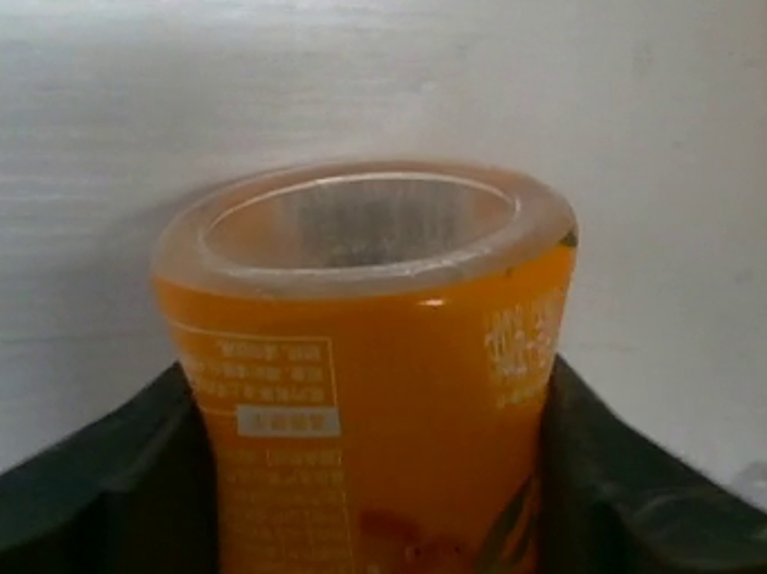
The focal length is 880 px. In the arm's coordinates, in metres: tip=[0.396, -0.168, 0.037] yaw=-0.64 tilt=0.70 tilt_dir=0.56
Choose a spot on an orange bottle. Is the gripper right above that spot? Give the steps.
Orange bottle: pixel (366, 310)
Spot straight below the gripper: (384, 367)
Gap right in the image ≈ -0.014 m
Gap up in the image ≈ 0.024 m
Image right, in the arm's axes = (cos(yaw), sin(yaw)) = (cos(-0.64), sin(-0.64)) = (0.802, -0.597)
Image up, in the arm's axes = (-sin(yaw), cos(yaw)) = (0.597, 0.802)
Move = gap right × image right + gap up × image up = -0.014 × (0.802, -0.597) + 0.024 × (0.597, 0.802) = (0.003, 0.028) m
Goal = tip + move = (0.396, -0.168) + (0.003, 0.028) = (0.399, -0.140) m
Distance to move = √(0.003² + 0.028²) = 0.028 m
Lined up (within 0.02 m)? 0.028 ≥ 0.02, so no
